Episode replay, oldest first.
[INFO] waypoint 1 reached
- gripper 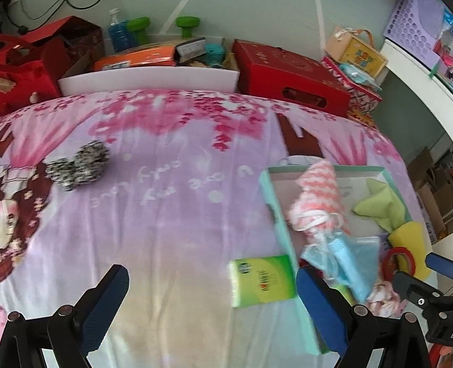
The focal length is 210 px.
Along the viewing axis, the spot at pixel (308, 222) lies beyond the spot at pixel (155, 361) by 83 mm.
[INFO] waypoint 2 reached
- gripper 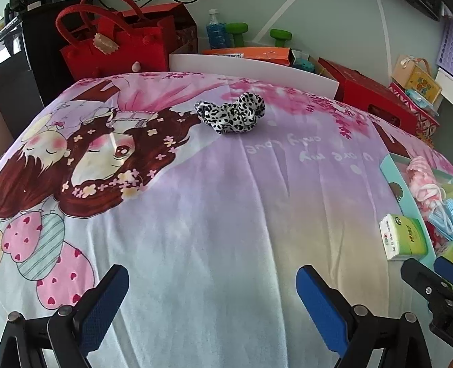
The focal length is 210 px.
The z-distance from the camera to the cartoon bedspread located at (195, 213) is 171 mm.
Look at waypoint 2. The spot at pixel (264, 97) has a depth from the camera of 340 mm.
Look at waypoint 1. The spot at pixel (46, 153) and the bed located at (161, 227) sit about 237 mm from each other.
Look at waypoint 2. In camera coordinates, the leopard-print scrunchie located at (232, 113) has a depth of 232 mm.
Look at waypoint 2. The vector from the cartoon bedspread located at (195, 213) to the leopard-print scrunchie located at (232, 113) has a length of 127 mm.
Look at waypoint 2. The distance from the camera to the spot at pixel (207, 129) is 252 mm.
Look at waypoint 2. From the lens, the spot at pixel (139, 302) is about 118 mm away.
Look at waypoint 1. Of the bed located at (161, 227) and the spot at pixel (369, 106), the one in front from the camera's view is the bed located at (161, 227).
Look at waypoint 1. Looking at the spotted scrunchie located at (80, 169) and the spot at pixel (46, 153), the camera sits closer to the spotted scrunchie located at (80, 169).
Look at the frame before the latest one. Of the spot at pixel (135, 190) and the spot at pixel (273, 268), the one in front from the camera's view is the spot at pixel (273, 268).
